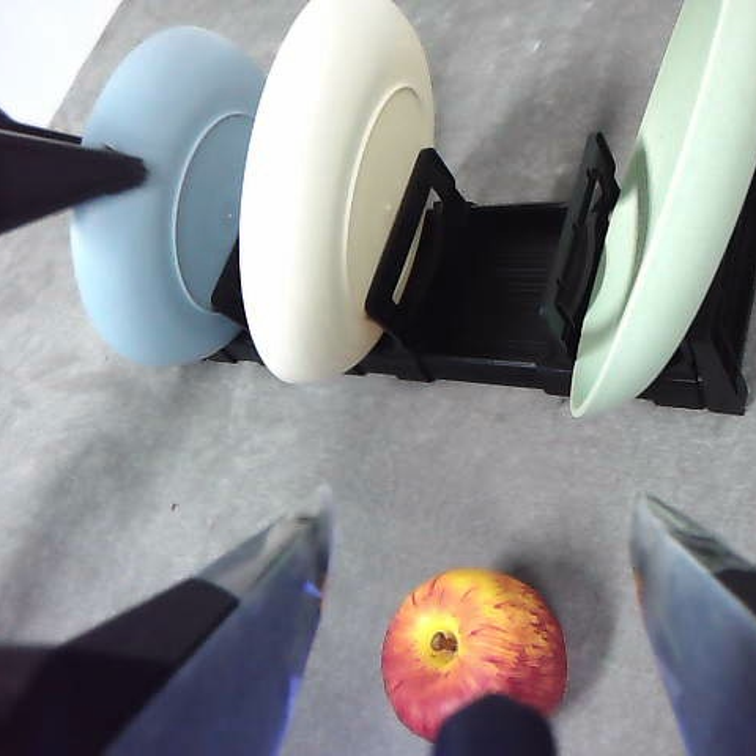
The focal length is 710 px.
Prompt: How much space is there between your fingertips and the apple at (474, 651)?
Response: 0.159 metres

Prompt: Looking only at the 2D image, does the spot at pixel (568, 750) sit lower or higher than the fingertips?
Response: lower

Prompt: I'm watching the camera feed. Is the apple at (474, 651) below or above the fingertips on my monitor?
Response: below

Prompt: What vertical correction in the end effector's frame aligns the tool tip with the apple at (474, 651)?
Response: down by 0.124 metres

